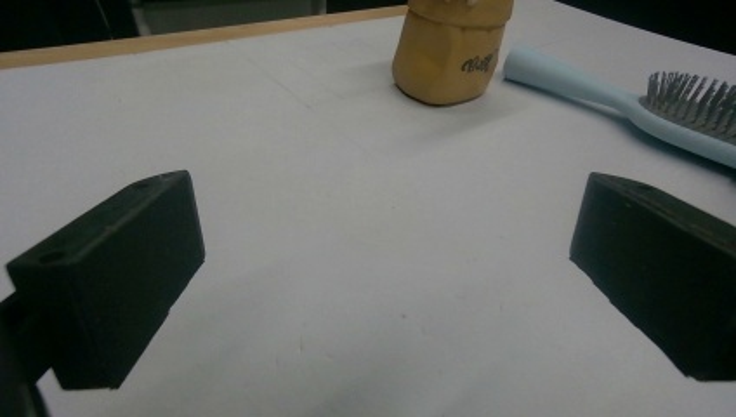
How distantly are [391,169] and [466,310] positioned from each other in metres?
0.100

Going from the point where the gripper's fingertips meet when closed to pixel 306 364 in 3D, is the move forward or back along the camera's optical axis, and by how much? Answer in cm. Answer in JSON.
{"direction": "forward", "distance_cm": 2.7}

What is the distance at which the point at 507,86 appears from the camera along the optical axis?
338 mm

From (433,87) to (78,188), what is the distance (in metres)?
0.230

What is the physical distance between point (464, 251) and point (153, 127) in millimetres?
203

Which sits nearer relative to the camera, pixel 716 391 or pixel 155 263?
pixel 155 263

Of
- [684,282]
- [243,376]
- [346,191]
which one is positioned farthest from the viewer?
[346,191]

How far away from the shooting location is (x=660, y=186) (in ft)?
0.788

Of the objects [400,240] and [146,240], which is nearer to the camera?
[146,240]

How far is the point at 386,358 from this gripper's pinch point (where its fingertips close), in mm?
67

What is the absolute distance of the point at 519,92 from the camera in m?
0.329

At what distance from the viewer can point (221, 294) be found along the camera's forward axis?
0.152m

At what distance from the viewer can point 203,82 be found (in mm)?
290

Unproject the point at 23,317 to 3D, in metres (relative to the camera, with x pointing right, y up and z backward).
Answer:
(-0.050, -0.015, -0.054)

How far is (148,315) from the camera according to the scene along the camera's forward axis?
0.069 m

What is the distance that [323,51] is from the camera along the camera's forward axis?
362 mm

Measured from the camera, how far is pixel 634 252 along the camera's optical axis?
7.4 centimetres

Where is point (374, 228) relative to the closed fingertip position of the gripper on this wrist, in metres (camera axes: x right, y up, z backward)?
(-0.002, -0.014, -0.081)

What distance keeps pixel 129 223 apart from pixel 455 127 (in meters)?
0.240

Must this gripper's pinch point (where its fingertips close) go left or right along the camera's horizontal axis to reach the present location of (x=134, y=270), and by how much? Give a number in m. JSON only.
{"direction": "left", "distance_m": 0.045}

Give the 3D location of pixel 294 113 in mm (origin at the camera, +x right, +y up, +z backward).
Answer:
(-53, 68, -266)

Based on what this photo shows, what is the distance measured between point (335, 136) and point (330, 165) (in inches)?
1.34

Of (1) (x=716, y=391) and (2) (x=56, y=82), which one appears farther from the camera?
(2) (x=56, y=82)

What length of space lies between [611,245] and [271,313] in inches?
4.64

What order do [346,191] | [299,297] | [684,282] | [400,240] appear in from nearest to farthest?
[684,282]
[299,297]
[400,240]
[346,191]

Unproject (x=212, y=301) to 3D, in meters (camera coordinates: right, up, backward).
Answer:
(-0.062, -0.037, -0.150)

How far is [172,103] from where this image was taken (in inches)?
10.29
